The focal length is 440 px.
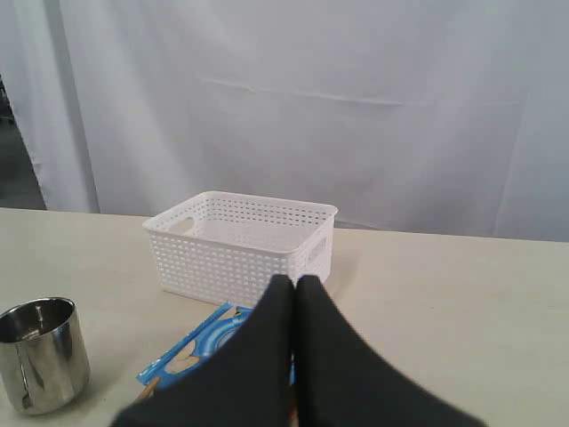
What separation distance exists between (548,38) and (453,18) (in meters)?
0.162

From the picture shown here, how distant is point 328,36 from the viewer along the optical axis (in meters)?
0.851

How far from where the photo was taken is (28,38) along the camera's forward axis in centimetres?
102.1

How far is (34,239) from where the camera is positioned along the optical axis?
745 millimetres

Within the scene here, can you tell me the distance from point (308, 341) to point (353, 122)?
0.844 metres

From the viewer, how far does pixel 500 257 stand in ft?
1.979

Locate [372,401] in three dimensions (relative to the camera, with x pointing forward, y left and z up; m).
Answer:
(0.061, -0.012, -0.028)

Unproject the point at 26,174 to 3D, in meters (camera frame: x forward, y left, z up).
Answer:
(1.373, 0.799, 0.065)

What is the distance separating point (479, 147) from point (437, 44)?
21.4 cm

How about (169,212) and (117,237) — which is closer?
(169,212)

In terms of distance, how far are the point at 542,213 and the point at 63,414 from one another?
34.24 inches

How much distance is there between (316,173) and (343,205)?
0.096 m

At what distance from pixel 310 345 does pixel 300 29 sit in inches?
33.62

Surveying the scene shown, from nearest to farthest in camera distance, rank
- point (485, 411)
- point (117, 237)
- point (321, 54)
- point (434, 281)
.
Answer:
1. point (485, 411)
2. point (434, 281)
3. point (117, 237)
4. point (321, 54)

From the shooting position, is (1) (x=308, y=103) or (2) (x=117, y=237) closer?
(2) (x=117, y=237)

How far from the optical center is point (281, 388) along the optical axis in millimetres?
64

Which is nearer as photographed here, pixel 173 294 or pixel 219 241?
pixel 219 241

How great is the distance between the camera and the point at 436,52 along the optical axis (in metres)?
0.817

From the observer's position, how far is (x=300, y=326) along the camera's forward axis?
9.4 cm

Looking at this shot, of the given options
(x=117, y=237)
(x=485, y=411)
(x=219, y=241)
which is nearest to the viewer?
(x=485, y=411)

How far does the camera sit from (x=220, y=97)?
952 mm

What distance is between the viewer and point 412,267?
1.931 ft

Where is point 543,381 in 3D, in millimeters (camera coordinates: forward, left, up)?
(388, -228, -163)
